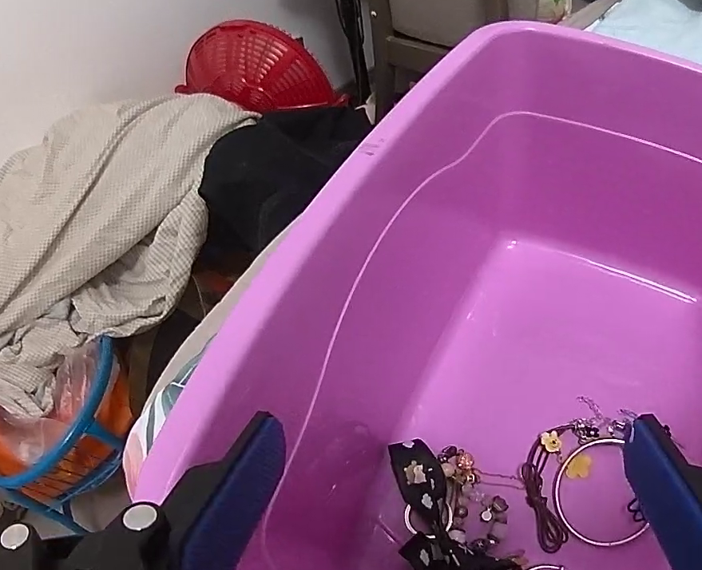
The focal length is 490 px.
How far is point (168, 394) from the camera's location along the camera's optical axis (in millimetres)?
346

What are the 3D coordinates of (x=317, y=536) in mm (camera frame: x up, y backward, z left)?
(-125, -225, 22)

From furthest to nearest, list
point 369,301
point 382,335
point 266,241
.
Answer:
point 266,241, point 382,335, point 369,301

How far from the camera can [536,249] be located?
1.250 ft

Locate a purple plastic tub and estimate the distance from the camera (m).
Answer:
(615,72), 0.256 m

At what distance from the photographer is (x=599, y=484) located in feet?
0.860

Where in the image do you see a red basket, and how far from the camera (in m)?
[255, 65], 0.878 m

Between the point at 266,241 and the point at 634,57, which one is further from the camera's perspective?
the point at 266,241

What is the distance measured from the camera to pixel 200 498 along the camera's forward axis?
0.272 feet

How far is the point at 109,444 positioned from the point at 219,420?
2.067 feet

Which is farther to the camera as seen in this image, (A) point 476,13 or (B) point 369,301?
(A) point 476,13

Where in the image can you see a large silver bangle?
(595, 504)

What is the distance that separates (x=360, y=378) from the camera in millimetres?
241

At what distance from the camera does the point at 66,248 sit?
0.683 meters

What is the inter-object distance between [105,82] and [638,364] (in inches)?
42.21

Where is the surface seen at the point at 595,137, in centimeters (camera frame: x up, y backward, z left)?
(10.3, -29.5, -16.4)

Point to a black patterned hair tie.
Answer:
(435,539)

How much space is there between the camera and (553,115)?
0.984 feet

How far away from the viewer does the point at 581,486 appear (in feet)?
0.868

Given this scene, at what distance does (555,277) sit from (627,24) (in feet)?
1.844
